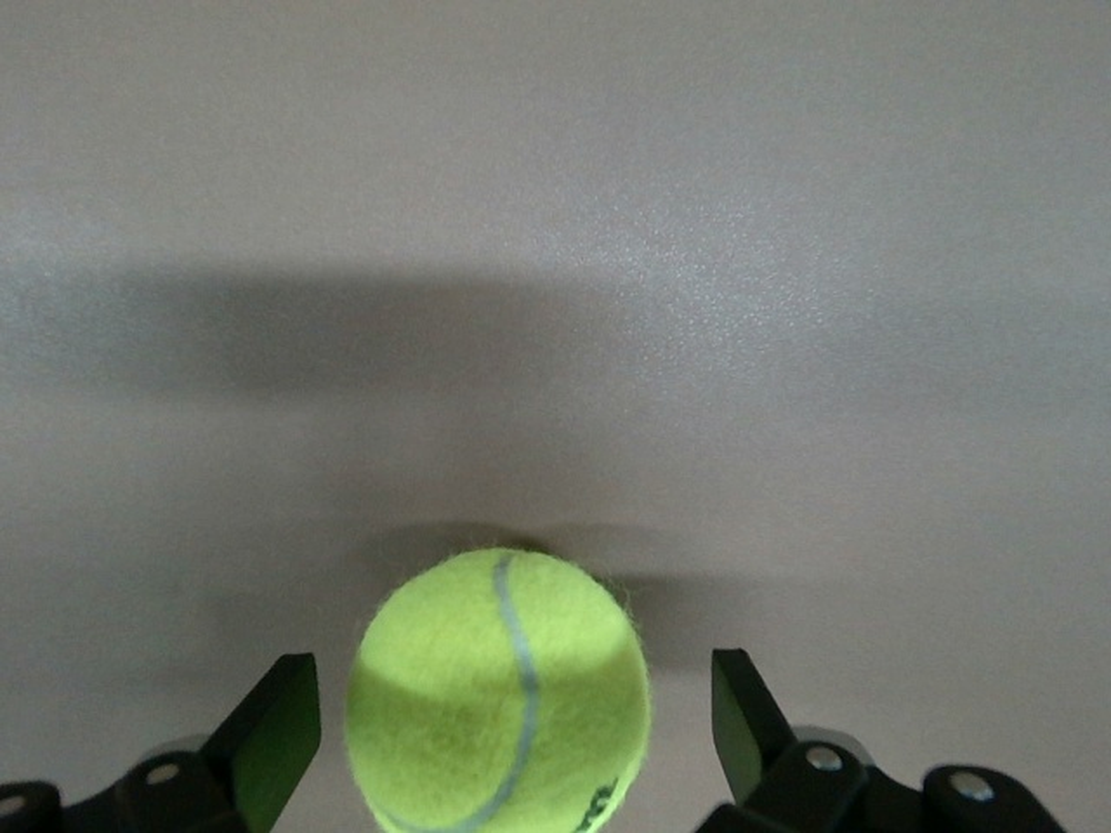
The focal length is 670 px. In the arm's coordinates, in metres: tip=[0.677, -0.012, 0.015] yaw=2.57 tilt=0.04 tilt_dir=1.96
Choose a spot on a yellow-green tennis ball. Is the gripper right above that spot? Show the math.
Yellow-green tennis ball: pixel (500, 695)
Spot straight below the gripper: (515, 663)
Gap right in the image ≈ -0.002 m
Gap up in the image ≈ 0.010 m (as if seen from straight overhead; perspective puts the point's pixel below the landing spot)
Image right, in the arm's axes = (cos(yaw), sin(yaw)) = (cos(2.57), sin(2.57)) = (-0.841, 0.541)
Image up, in the arm's axes = (-sin(yaw), cos(yaw)) = (-0.541, -0.841)
Move = gap right × image right + gap up × image up = -0.002 × (-0.841, 0.541) + 0.010 × (-0.541, -0.841) = (-0.004, -0.009) m
Goal = tip + move = (0.677, -0.012) + (-0.004, -0.009) = (0.673, -0.021) m
Distance to move = √((-0.004)² + (-0.009)²) = 0.010 m
Lined up (within 0.02 m)? 0.010 < 0.02, so yes
